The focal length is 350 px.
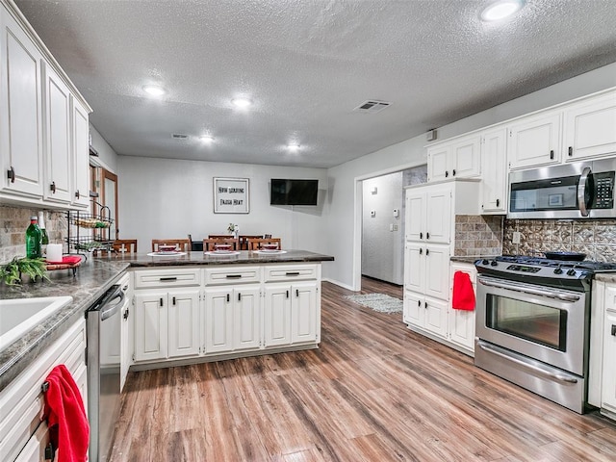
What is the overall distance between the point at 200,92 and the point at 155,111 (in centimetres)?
84

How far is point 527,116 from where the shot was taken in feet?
9.54

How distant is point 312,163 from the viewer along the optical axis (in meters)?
6.90

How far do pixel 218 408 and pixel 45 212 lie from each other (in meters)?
1.99

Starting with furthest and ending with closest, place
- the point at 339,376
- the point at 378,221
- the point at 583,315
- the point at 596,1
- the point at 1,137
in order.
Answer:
the point at 378,221
the point at 339,376
the point at 583,315
the point at 596,1
the point at 1,137

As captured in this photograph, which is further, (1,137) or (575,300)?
(575,300)

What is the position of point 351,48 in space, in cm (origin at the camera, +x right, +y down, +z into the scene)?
(30, -125, 238)

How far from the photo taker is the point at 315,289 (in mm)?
3314

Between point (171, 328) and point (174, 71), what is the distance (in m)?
2.09

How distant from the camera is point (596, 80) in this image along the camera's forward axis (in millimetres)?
2682

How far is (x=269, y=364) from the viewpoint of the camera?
3.03 m

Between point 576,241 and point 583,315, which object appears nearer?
point 583,315

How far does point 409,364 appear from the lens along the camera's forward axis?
3.05 m

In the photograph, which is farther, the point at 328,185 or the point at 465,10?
the point at 328,185

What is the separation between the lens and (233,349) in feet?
10.0

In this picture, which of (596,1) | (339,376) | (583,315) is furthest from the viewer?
(339,376)

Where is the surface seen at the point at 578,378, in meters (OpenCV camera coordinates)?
(1.78, 0.97, 2.27)

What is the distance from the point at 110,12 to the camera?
1.97 m

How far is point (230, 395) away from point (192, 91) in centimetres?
260

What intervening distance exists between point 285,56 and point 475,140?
2060 mm

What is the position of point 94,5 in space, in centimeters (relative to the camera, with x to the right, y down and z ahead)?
(-118, -125, 191)

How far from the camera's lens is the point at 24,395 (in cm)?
90

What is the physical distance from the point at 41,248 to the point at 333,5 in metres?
2.38
